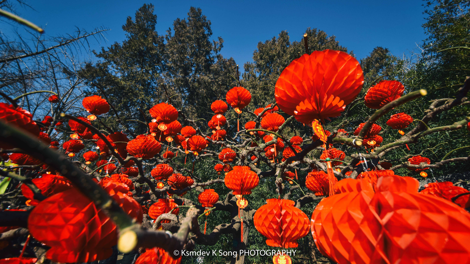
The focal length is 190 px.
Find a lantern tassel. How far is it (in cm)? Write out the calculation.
Pixel: (330, 178)
Endpoints: (329, 161), (331, 195)
Apparent span = √((331 - 329)² + (195 - 161)²) = 34 px
Physical span ≈ 10.5 cm
Distance = focal length · physical span / apparent span = 190 · 10.5 / 34 = 58.7 cm
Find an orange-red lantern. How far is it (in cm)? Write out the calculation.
Pixel: (318, 85)
Endpoints: (277, 103), (360, 68)
Apparent span = √((360 - 277)² + (103 - 68)²) = 90 px
Physical span ≈ 26.4 cm
Distance = focal length · physical span / apparent span = 190 · 26.4 / 90 = 55.7 cm
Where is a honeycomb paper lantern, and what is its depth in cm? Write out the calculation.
Pixel: (281, 222)
Endpoints: (256, 211), (306, 235)
Apparent span = √((306 - 256)² + (235 - 211)²) = 55 px
Physical span ≈ 27.4 cm
Distance = focal length · physical span / apparent span = 190 · 27.4 / 55 = 94.7 cm
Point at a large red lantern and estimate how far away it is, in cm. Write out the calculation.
Pixel: (78, 225)
Endpoints: (32, 235), (141, 210)
Apparent span = √((141 - 32)² + (235 - 210)²) = 112 px
Physical span ≈ 23.5 cm
Distance = focal length · physical span / apparent span = 190 · 23.5 / 112 = 39.9 cm
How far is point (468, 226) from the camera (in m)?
0.35
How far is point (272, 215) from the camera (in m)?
0.93
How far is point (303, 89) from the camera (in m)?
0.56
